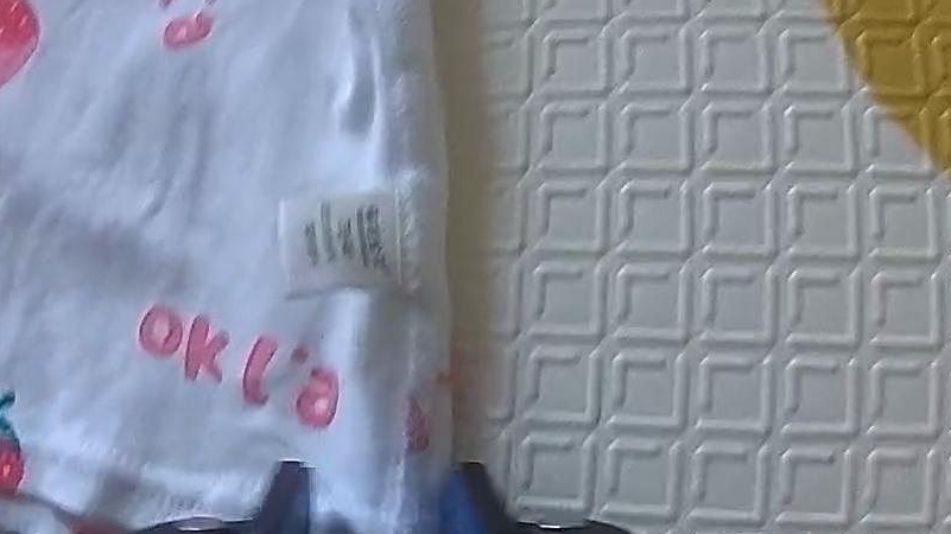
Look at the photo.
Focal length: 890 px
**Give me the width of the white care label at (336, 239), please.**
Looks like 20 mm.

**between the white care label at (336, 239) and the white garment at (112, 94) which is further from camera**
The white garment is the farther one.

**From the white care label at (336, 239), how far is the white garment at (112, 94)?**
Best guess: 82 mm.

